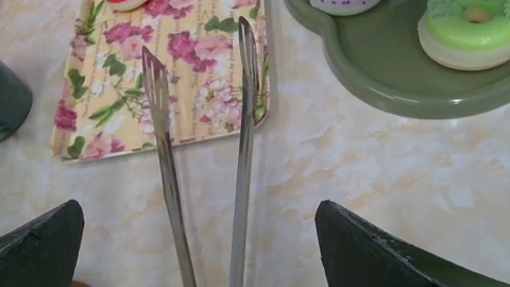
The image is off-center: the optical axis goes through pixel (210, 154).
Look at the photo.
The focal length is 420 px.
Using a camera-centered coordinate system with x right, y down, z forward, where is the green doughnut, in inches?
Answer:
(7.2, -3.8, 11.2)
